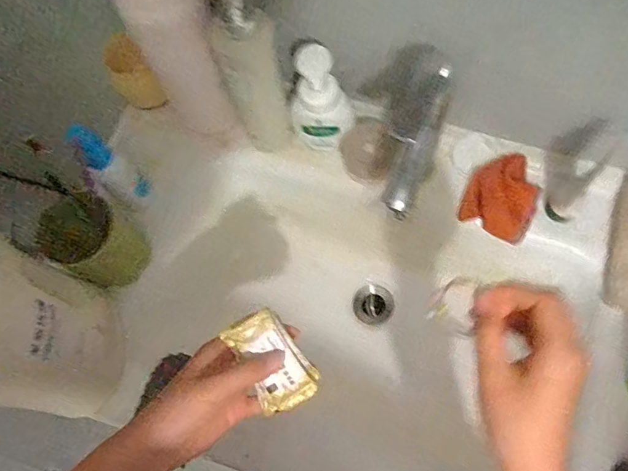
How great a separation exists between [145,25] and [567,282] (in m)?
0.555

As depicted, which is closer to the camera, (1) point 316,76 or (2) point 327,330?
(1) point 316,76

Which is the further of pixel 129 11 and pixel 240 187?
pixel 240 187

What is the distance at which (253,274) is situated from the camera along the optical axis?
0.705 m

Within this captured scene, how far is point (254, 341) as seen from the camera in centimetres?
34.5

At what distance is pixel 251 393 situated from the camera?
382 millimetres

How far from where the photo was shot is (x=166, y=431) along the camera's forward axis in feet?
1.047

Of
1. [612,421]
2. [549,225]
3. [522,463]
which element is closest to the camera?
[522,463]

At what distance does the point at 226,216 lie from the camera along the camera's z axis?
26.77 inches

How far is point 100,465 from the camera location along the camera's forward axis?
31.5 cm

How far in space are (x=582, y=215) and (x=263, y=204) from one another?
0.425 metres

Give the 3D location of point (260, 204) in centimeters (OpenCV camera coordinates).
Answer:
(-7.7, -4.3, 69.0)

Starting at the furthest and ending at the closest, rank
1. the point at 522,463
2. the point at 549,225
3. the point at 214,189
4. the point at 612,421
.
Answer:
the point at 214,189 → the point at 549,225 → the point at 612,421 → the point at 522,463

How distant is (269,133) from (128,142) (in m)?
0.175

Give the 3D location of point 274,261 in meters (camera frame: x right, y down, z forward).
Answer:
(-0.058, 0.041, 0.712)

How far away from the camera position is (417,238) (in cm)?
66.2

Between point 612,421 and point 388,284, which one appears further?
point 388,284

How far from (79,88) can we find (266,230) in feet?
0.963

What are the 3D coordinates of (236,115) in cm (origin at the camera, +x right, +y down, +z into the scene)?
(-9.8, -15.2, 62.0)

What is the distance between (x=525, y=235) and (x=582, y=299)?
0.104 metres

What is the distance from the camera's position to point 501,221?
1.885ft

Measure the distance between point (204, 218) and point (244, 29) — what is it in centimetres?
27.6

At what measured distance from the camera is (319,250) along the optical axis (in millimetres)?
705
